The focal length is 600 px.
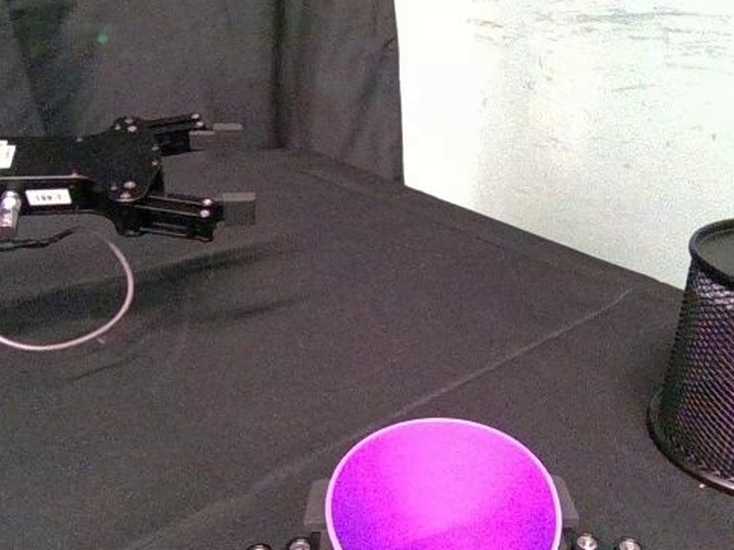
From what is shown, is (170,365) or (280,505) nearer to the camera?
(280,505)

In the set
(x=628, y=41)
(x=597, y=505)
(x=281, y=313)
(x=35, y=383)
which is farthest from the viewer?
(x=628, y=41)

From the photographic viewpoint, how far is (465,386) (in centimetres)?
33.3

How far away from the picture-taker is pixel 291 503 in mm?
261

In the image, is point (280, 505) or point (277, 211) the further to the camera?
point (277, 211)

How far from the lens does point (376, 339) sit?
0.384 meters

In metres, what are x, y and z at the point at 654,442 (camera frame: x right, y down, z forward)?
(0.140, 0.082, 0.281)

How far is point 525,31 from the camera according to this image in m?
0.839

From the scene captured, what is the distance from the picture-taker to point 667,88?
67.4 cm

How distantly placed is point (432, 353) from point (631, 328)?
131 mm

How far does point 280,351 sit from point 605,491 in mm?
207

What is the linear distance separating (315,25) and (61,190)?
629mm

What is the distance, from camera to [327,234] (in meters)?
0.559

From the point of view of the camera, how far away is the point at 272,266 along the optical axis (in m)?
0.498

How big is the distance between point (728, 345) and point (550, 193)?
0.670 meters

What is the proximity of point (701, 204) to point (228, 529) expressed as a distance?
640mm

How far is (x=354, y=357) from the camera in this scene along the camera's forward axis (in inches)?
14.43

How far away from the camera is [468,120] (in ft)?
3.251

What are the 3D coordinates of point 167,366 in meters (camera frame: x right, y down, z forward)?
(-0.121, 0.057, 0.368)

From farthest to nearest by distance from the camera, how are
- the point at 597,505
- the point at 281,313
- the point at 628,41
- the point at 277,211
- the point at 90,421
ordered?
the point at 628,41
the point at 277,211
the point at 281,313
the point at 90,421
the point at 597,505

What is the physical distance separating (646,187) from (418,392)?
54.0 cm

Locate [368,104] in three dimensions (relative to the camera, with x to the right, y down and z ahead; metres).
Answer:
(0.003, -0.252, 0.901)

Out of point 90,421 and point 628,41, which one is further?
point 628,41
